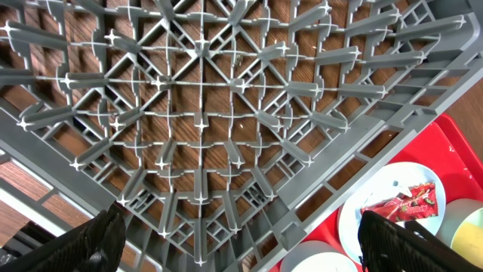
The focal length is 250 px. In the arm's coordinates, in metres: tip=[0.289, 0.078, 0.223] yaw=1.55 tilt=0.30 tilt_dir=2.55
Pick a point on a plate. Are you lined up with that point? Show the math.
Plate: pixel (377, 188)
Going straight down, the gripper lands at: (212, 125)
Gap right in the image ≈ 0.248 m
Gap up in the image ≈ -0.099 m
Image right, in the arm's axes = (cos(yaw), sin(yaw)) = (cos(1.55), sin(1.55)) = (0.021, 1.000)
Image up, in the arm's axes = (-sin(yaw), cos(yaw)) = (-1.000, 0.021)
Move = gap right × image right + gap up × image up = 0.248 × (0.021, 1.000) + (-0.099) × (-1.000, 0.021) = (0.104, 0.246) m
Goal = tip + move = (0.289, 0.078) + (0.104, 0.246) = (0.393, 0.324) m
Distance to move = √(0.104² + 0.246²) = 0.267 m
Lined up (within 0.02 m)? 0.267 ≥ 0.02, so no
